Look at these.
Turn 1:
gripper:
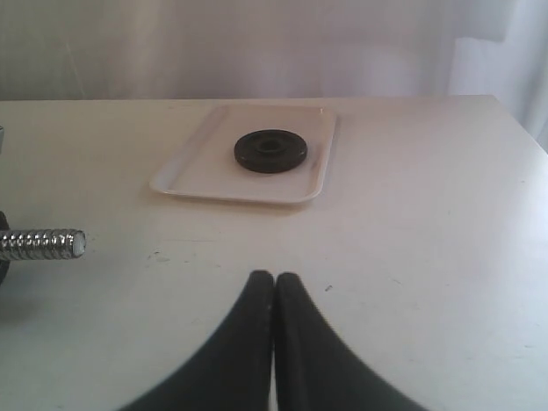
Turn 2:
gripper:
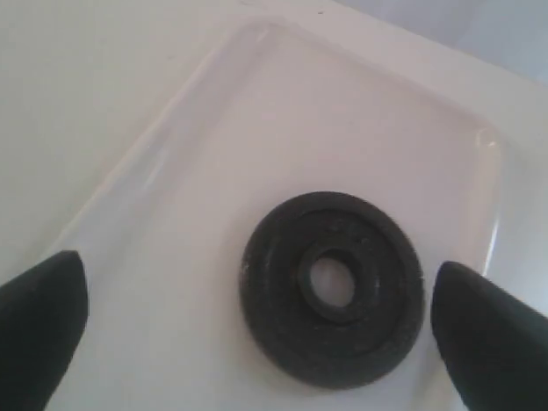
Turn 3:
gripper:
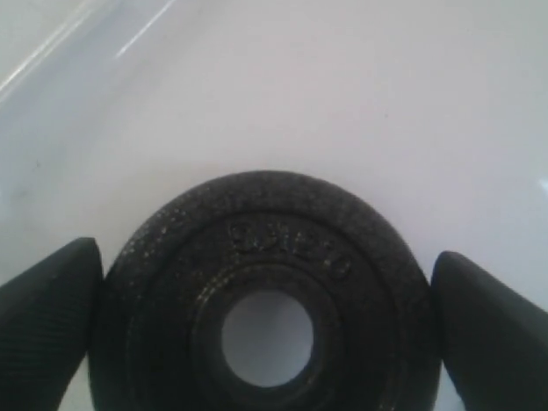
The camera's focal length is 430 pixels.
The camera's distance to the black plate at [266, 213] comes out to 103 mm.
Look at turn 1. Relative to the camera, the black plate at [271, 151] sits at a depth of 530 mm.
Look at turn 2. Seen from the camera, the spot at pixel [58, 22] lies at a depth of 277 mm.
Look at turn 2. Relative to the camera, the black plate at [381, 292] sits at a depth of 212 mm.
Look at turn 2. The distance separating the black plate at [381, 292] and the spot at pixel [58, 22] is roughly 258 mm.
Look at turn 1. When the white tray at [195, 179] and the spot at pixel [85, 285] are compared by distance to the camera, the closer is the spot at pixel [85, 285].
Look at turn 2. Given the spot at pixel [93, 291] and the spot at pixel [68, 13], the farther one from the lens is the spot at pixel [68, 13].
